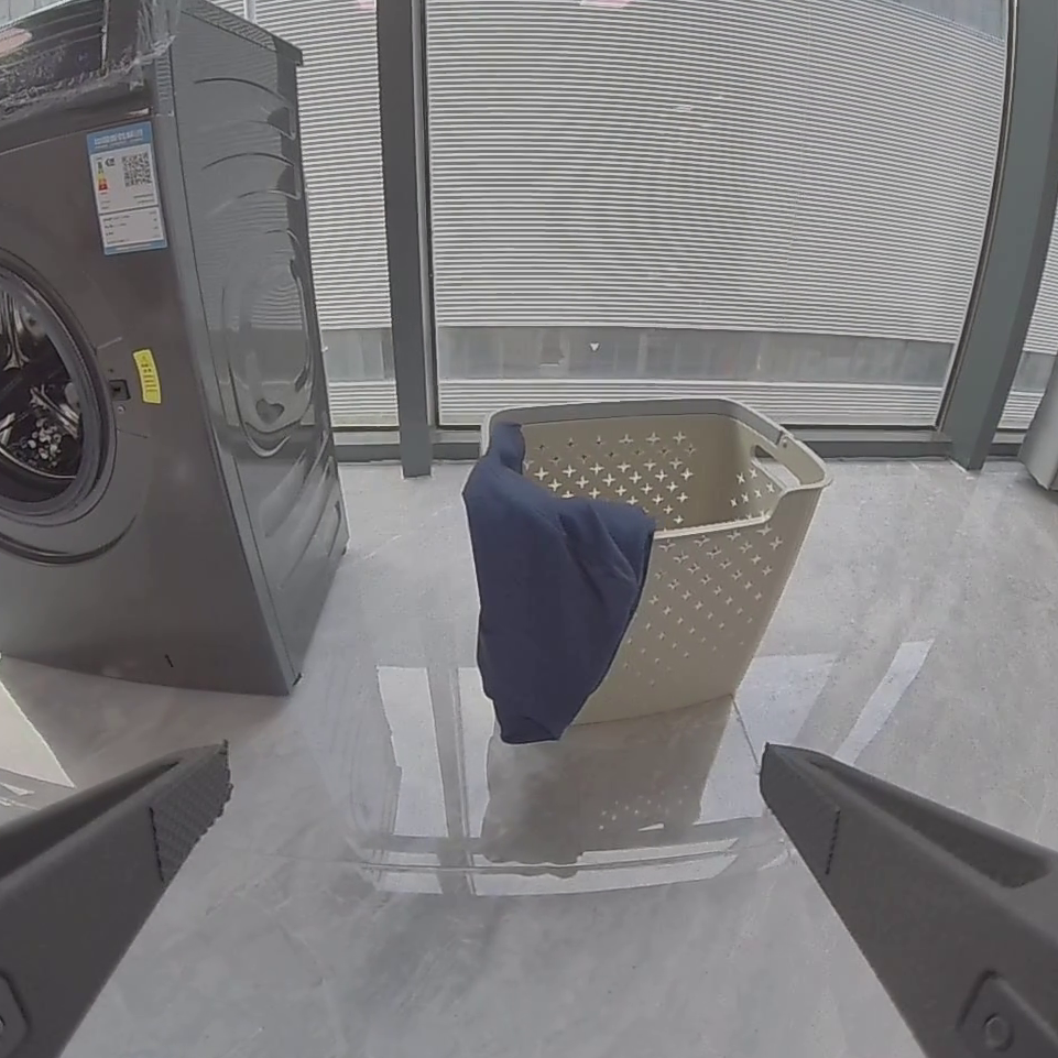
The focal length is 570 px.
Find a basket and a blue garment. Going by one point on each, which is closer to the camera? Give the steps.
Basket: at (710, 545), depth ~ 56.1 cm
Blue garment: at (552, 577), depth ~ 50.2 cm
Compare the depths: 50.2 < 56.1
Closer: blue garment
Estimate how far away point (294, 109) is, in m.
0.687
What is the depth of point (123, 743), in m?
0.654
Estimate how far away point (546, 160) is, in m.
1.114
